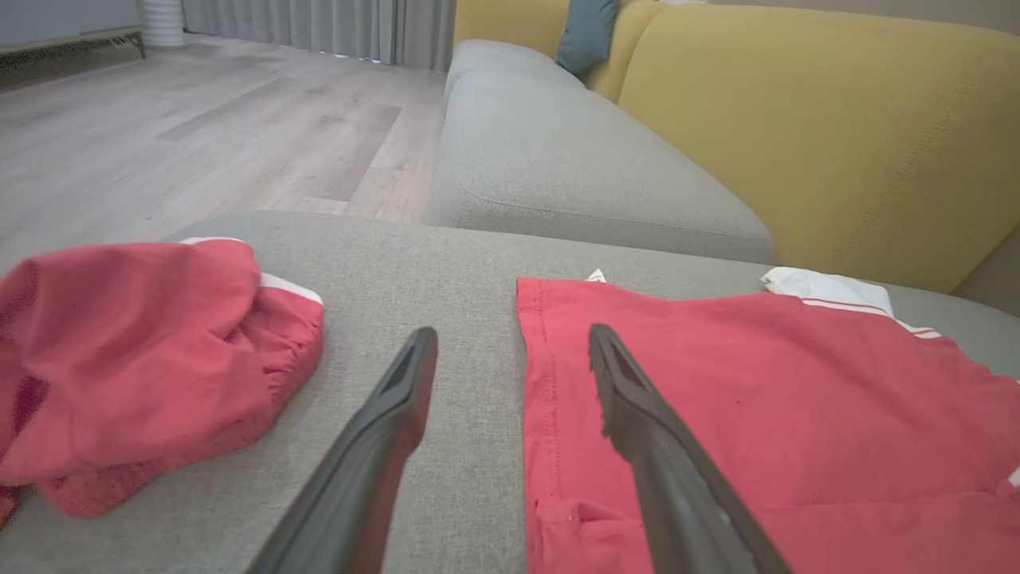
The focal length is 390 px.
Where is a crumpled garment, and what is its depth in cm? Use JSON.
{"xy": [136, 359], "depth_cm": 13.9}
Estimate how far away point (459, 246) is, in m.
0.353
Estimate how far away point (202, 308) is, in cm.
16.8
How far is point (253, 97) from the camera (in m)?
1.819
